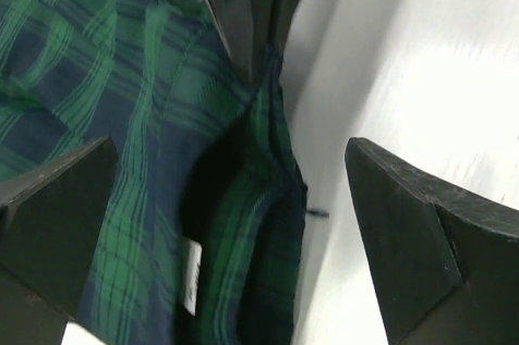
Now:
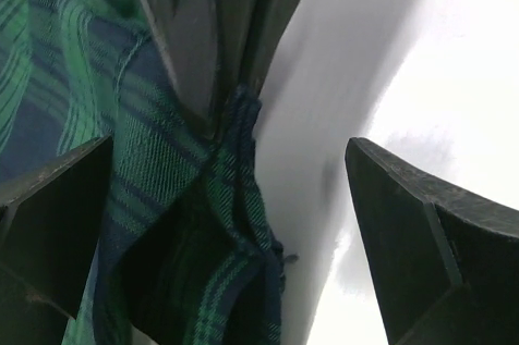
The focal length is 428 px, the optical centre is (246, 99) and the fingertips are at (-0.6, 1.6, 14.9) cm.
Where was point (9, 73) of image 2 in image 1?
[94, 72]
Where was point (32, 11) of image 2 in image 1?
[120, 21]
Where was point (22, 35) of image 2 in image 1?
[105, 42]
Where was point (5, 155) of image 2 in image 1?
[89, 131]
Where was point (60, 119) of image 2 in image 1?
[133, 99]
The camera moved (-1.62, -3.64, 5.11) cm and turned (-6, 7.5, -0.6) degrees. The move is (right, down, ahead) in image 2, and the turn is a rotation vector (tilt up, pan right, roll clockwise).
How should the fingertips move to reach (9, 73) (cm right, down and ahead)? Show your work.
In image 1: (94, 72)
Lens distortion: small
Corrected for the turn = (94, 72) rotated by (6, -7.5, 0.6) degrees = (25, 22)
Shift in y = 22 − 73 = -51 px
Pixels from centre = 22 − 99 = -77 px
Depth = (focal length × move down − pixels from centre × move ahead) / shift = (428 × (-3.64) − (-77) × 5.11) / (-51) = (-1557.92 − (-393.47)) / (-51) = -1164.45 / (-51) = 22.8 cm
Right of the camera = (x − centre x) × depth / focal length = (9 − 246) × 22.8 / 428 = -12.6 cm
Down from the camera = (y − centre y) × depth / focal length = (73 − 99) × 22.8 / 428 = -1.4 cm
Offset = (right, down, depth) − fingertips = (-12.6, -1.4, 22.8) − (-0.6, 1.6, 14.9) = (-12.0, -3.0, 7.9) cm
Is that point where the fingertips would close? no
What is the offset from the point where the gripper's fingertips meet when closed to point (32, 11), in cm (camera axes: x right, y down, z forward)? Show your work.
In image 1: (120, 21)
Lens distortion: small
Corrected for the turn = (120, 21) rotated by (6, -7.5, 0.6) degrees = (53, -33)
Shift in y = -33 − 11 = -44 px
Pixels from centre = -33 − 99 = -132 px
Depth = (focal length × move down − pixels from centre × move ahead) / shift = (428 × (-3.64) − (-132) × 5.11) / (-44) = (-1557.92 − (-674.52)) / (-44) = -883.4 / (-44) = 20.1 cm
Right of the camera ≈ -10.2 cm
Down from the camera ≈ -4.2 cm
Offset = (right, down, depth) − fingertips = (-10.2, -4.2, 20.1) − (-0.6, 1.6, 14.9) = (-9.6, -5.8, 5.2) cm
Is that point where the fingertips would close? no
